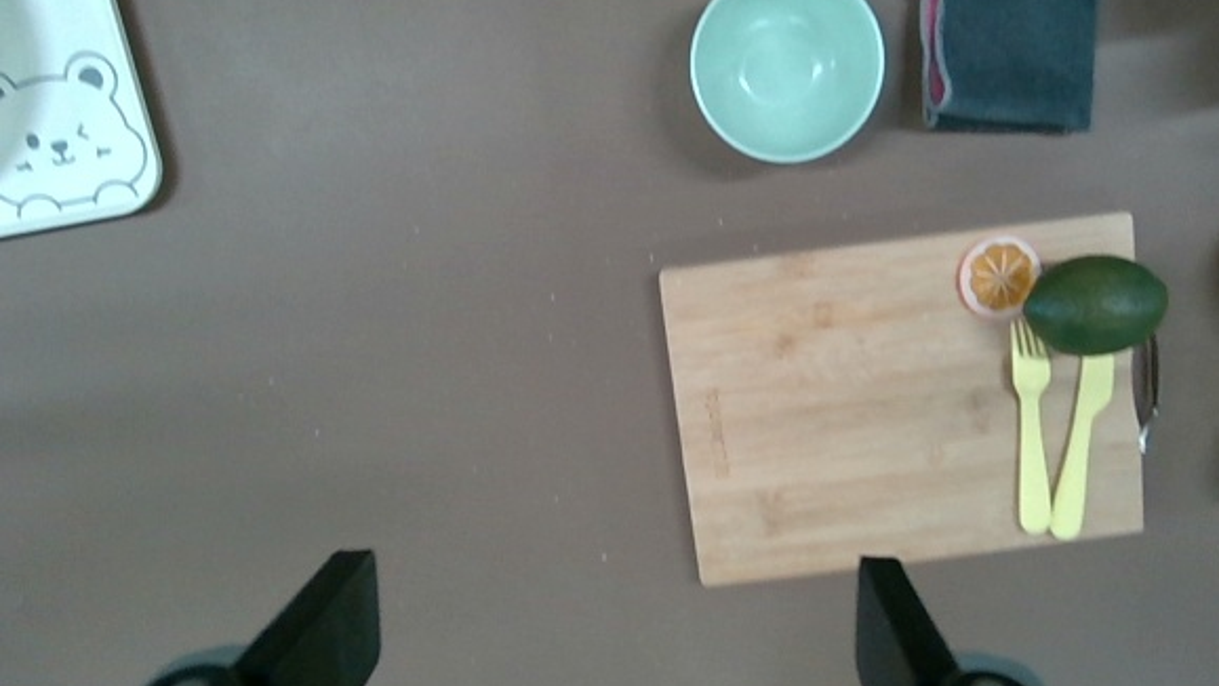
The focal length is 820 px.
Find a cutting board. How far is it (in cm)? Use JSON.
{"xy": [849, 424], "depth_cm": 58.1}
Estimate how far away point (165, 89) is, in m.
0.562
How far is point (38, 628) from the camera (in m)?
0.620
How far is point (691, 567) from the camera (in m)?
0.613
